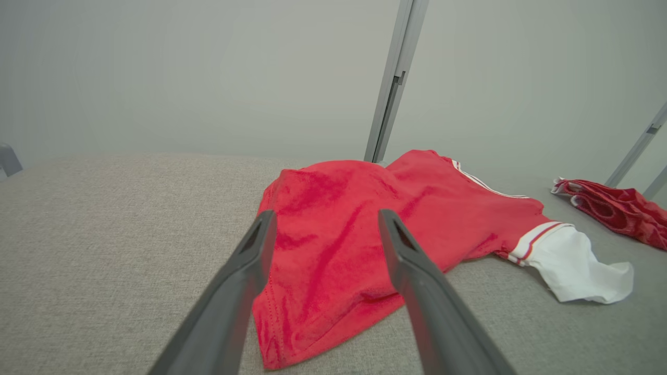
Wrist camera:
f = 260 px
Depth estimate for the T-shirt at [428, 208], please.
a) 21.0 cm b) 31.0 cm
b) 31.0 cm
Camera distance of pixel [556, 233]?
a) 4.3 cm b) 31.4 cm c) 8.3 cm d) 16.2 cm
b) 31.4 cm
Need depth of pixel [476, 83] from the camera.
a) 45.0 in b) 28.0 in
b) 28.0 in
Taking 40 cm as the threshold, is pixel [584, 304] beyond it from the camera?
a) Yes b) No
b) No
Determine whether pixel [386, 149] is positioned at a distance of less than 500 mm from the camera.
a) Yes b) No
b) No
